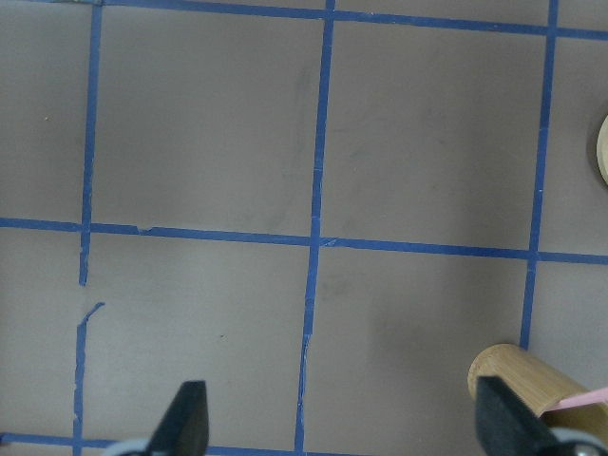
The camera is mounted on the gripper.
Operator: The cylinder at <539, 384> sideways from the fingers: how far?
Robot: 19.1 cm to the right
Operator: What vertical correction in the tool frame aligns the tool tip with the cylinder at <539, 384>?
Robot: 9.9 cm down
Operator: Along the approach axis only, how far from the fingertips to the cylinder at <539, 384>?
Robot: 21.5 cm
